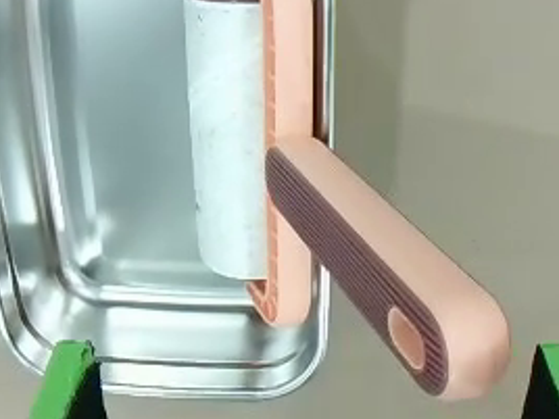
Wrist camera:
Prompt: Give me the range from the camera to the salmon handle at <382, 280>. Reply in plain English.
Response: Somewhere near 0.167 meters.

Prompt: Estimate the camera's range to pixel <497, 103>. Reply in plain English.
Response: Looks like 0.287 meters.

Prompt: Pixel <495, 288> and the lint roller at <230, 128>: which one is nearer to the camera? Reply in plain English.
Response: Pretty sure it's the lint roller at <230, 128>.

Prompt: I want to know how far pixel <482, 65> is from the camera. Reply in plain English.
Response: Pixel <482, 65> sits about 0.280 meters away.

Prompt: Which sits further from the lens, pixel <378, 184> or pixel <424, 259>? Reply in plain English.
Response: Pixel <378, 184> is further.

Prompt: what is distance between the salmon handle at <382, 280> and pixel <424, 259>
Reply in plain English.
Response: About 0.010 meters, straight-line.

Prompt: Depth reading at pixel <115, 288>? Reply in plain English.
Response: Roughly 0.328 meters.

